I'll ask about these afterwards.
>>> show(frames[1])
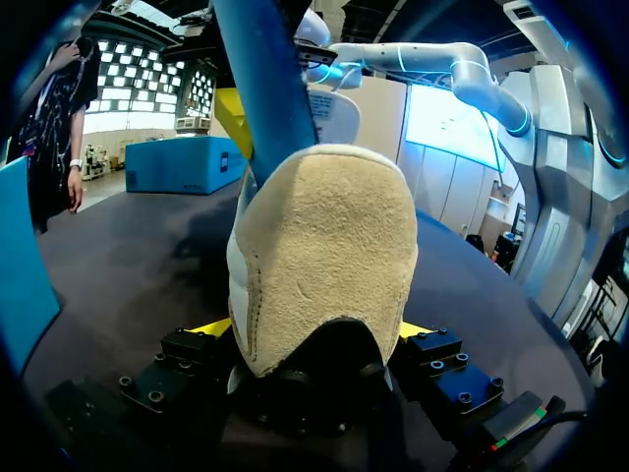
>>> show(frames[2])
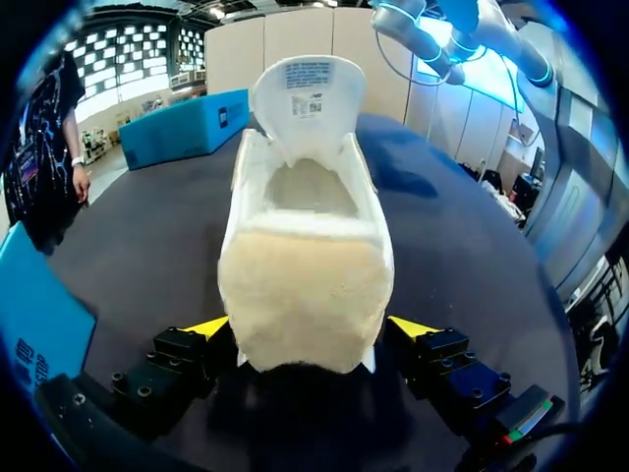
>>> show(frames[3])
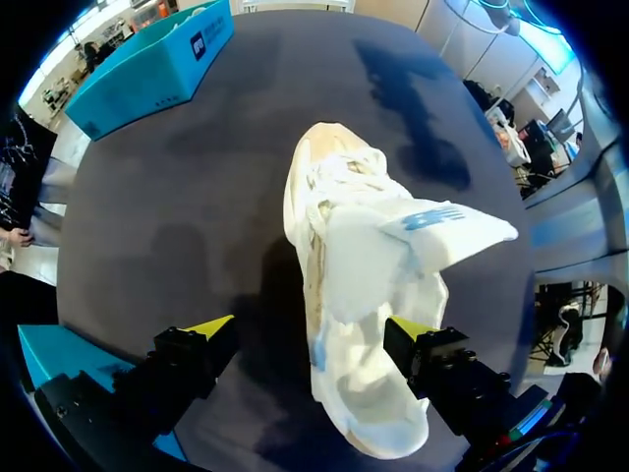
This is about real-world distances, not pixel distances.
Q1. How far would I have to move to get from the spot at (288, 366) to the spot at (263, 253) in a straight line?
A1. about 11.9 centimetres

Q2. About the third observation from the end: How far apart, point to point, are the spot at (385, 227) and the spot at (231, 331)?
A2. about 7.9 centimetres

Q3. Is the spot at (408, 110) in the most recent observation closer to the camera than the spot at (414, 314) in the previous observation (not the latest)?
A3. no

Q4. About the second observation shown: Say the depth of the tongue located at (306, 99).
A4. about 11.9 centimetres

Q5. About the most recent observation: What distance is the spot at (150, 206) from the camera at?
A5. about 20.6 centimetres

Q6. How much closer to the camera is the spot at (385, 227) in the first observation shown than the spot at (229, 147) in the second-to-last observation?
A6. 38.9 centimetres

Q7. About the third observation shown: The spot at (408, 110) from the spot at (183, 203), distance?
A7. about 36.2 centimetres

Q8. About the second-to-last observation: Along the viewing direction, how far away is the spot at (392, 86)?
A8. about 153.3 centimetres

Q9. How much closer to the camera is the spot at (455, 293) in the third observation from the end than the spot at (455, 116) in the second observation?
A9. 141.8 centimetres

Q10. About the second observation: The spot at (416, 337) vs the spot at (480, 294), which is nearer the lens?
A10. the spot at (416, 337)

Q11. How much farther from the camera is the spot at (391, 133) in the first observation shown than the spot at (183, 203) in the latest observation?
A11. 169.3 centimetres

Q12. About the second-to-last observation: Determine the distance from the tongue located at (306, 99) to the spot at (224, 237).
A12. about 16.3 centimetres

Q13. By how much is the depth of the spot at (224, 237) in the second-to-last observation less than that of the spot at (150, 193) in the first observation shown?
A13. 20.6 centimetres

